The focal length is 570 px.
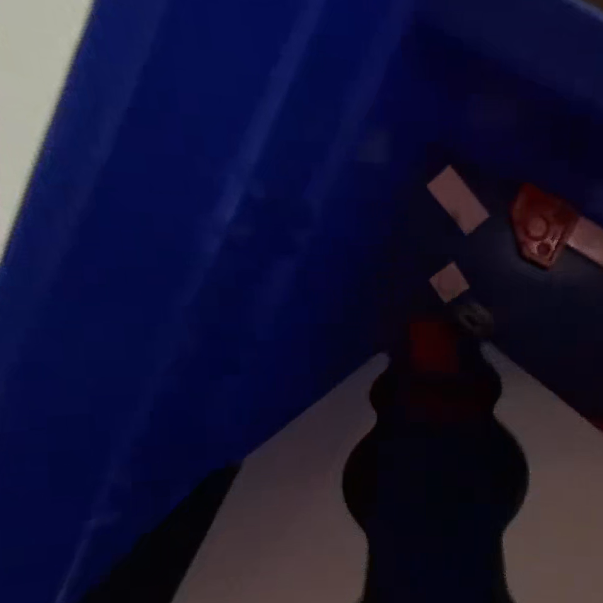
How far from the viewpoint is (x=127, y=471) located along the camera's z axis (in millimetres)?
89

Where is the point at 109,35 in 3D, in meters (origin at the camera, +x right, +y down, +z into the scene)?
(-0.016, -0.022, 0.063)

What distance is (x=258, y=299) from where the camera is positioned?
10.2 centimetres

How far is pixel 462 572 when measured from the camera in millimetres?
146

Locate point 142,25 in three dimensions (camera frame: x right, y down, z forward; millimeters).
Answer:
(-13, -24, 62)

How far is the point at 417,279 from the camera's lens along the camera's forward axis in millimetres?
150

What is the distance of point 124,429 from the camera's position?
3.34 inches

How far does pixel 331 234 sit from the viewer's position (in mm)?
120

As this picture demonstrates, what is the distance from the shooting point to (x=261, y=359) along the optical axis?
0.115 metres

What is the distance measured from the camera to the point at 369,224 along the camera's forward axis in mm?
135

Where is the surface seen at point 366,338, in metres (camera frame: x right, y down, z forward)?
(0.018, 0.011, 0.153)

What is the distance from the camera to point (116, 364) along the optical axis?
78 mm
